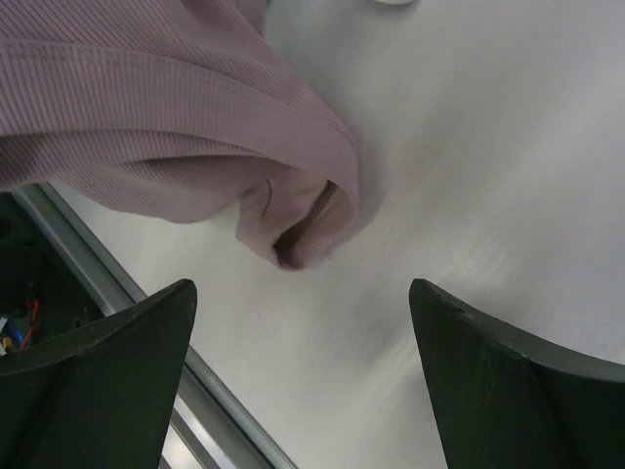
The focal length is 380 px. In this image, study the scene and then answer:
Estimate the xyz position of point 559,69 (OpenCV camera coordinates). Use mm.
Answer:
(106, -72, 162)

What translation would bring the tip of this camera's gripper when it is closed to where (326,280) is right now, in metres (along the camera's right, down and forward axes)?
(0.011, 0.003, 0.054)

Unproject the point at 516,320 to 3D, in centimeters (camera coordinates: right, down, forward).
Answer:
(8.6, 3.5, 16.0)

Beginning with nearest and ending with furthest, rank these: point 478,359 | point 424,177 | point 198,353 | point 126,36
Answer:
1. point 478,359
2. point 126,36
3. point 424,177
4. point 198,353

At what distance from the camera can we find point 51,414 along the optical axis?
6.5cm

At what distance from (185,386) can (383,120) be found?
0.655 ft

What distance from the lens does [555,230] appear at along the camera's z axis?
0.157 metres

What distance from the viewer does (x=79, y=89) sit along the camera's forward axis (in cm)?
10.9

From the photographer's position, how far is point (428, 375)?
0.129 meters

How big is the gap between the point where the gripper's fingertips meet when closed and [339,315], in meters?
0.055

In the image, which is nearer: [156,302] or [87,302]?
[156,302]

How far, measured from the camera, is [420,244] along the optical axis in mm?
182

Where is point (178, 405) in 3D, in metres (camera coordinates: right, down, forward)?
(-0.085, 0.106, 0.240)

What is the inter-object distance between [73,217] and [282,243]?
217mm

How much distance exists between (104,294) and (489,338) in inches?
10.85

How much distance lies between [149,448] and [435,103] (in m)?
0.182

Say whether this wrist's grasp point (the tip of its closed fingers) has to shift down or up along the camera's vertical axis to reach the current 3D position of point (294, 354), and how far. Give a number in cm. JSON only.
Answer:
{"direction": "down", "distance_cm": 4.3}

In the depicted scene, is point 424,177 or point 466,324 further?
point 424,177

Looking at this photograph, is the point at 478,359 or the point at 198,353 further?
the point at 198,353

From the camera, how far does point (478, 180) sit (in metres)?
0.173

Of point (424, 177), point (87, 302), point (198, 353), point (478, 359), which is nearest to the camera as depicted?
point (478, 359)

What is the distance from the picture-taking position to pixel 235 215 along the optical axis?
0.237m

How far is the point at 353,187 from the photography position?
0.173 m

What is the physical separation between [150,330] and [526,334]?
9.9cm

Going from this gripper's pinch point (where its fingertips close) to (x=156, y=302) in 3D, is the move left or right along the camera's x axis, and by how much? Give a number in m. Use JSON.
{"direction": "left", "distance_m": 0.044}

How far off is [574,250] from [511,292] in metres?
0.029

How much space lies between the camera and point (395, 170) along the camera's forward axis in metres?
0.192
